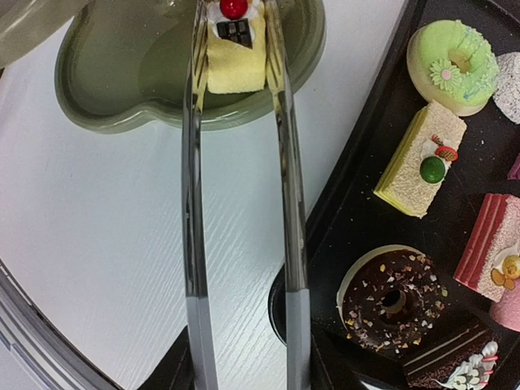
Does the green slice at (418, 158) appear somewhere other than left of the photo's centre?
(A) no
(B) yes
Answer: (B) yes
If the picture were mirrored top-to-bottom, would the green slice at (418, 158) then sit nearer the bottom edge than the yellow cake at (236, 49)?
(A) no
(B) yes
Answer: (A) no
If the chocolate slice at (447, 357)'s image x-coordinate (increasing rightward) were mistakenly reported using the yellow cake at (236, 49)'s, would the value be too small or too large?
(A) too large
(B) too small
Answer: (B) too small
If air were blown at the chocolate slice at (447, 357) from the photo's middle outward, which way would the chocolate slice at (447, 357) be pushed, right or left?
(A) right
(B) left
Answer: (A) right
